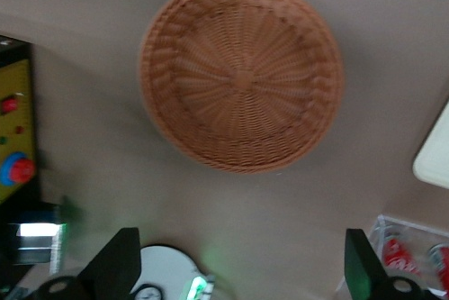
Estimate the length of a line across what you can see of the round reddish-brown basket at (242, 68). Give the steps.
True span: about 29.0 cm
Edge pixels: (149, 28), (332, 120)
Apparent span = sqrt((332 - 149)^2 + (120 - 28)^2) = 205 px
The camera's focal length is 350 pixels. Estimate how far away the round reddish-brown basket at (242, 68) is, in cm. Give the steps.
Distance from the camera = focal length * true span / apparent span = 350 * 29.0 / 205 = 49.5 cm
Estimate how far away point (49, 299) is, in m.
0.098
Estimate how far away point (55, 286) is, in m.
0.104
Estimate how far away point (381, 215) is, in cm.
65.2
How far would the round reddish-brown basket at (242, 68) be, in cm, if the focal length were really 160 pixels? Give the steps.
Distance from the camera = focal length * true span / apparent span = 160 * 29.0 / 205 = 22.6 cm
